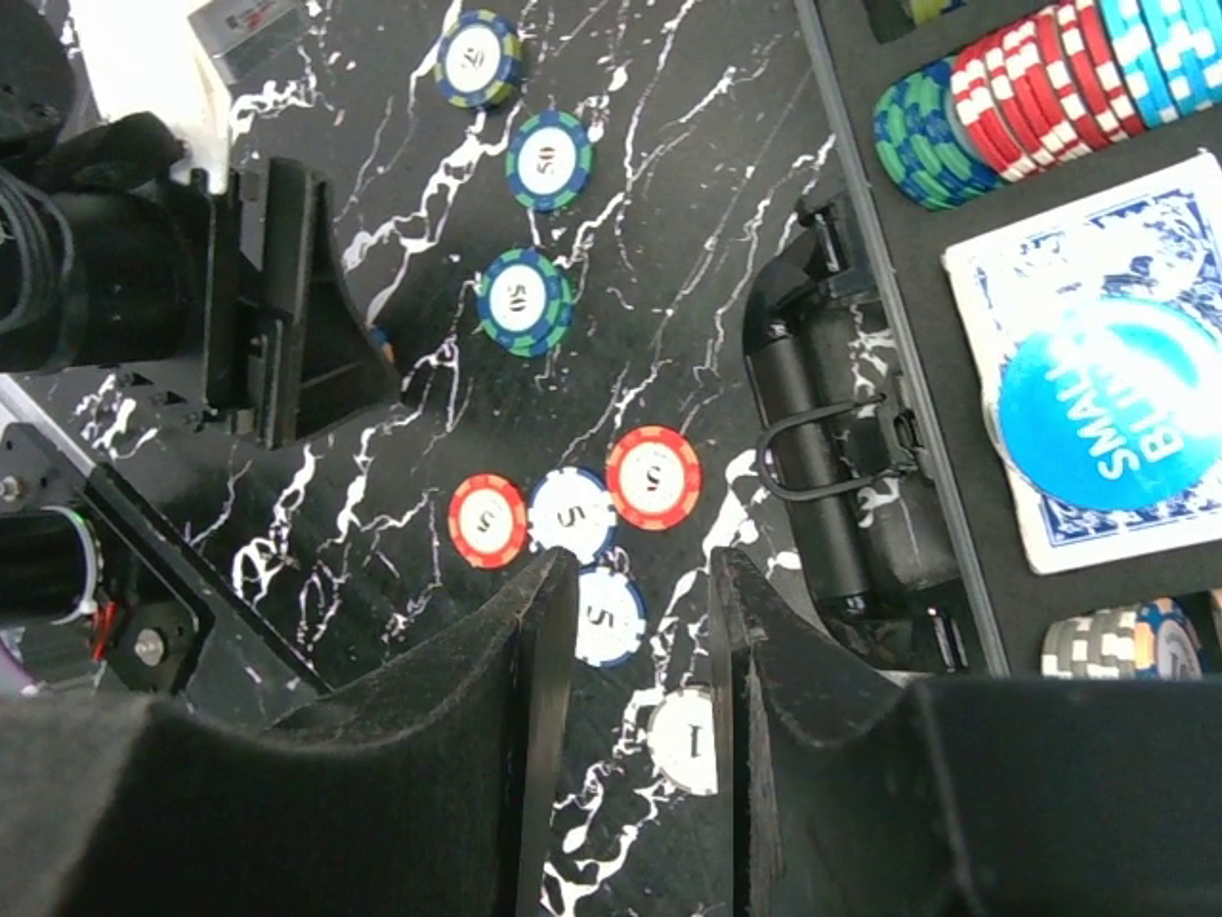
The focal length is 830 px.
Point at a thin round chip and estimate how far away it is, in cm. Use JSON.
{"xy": [485, 507], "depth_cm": 35.1}
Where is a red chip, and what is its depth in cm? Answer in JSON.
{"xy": [653, 469], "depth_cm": 31.9}
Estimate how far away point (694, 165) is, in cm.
31.2
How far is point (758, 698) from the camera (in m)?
0.08
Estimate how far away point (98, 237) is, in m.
0.24
